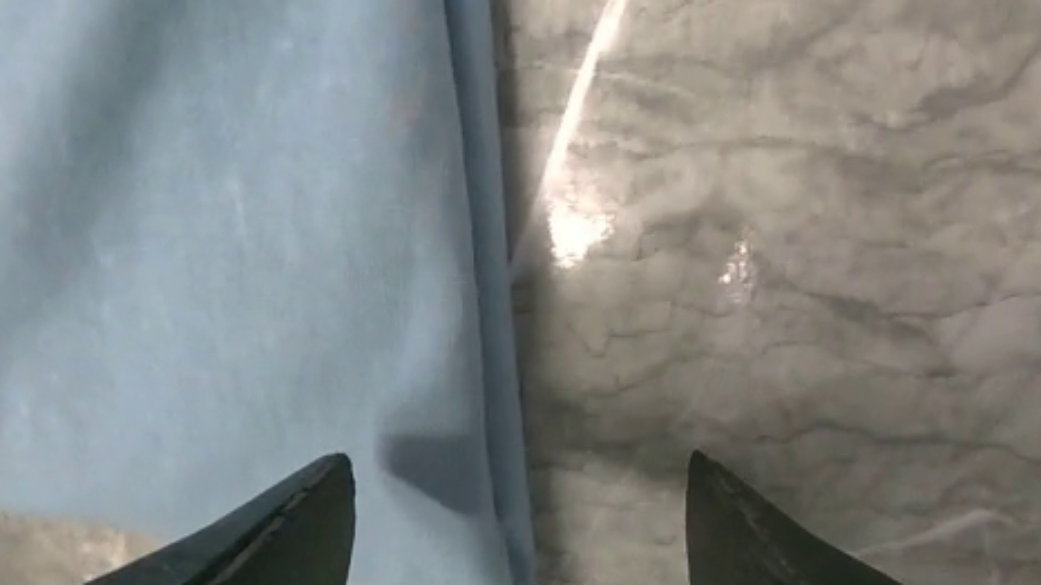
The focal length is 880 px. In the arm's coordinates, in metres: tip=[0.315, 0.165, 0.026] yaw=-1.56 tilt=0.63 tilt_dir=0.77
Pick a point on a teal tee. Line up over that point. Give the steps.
Teal tee: at (103, 170)
Where the gripper would land: (554, 440)
Error right in the image: about -0.087 m
Error up in the image: about 0.045 m
Image right, in the arm's axes = (cos(yaw), sin(yaw)) = (cos(-1.56), sin(-1.56)) = (0.011, -1.000)
Image up, in the arm's axes = (-sin(yaw), cos(yaw)) = (1.000, 0.011)
Move = error right * image right + error up * image up = -0.087 * (0.011, -1.000) + 0.045 * (1.000, 0.011) = (0.044, 0.087) m
Target = tip + move = (0.315, 0.165) + (0.044, 0.087) = (0.359, 0.252) m
Length of the move = sqrt(0.044^2 + 0.087^2) = 0.097 m
Lined up before moving (within 0.02 m)? 0.097 >= 0.02, so no
